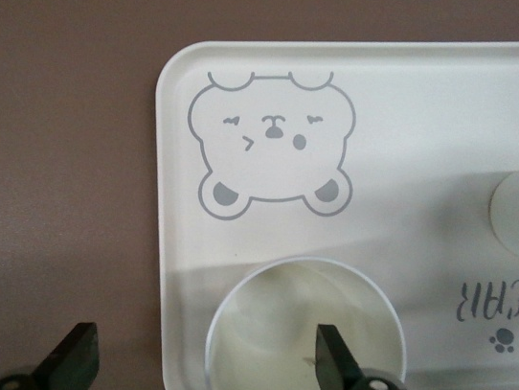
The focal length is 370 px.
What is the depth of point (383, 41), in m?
0.238
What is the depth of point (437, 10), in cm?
24.2
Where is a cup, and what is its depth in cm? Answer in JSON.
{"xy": [510, 210], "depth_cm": 21.6}
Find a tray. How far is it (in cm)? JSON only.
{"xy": [364, 156], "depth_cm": 23.0}
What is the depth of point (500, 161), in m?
0.236
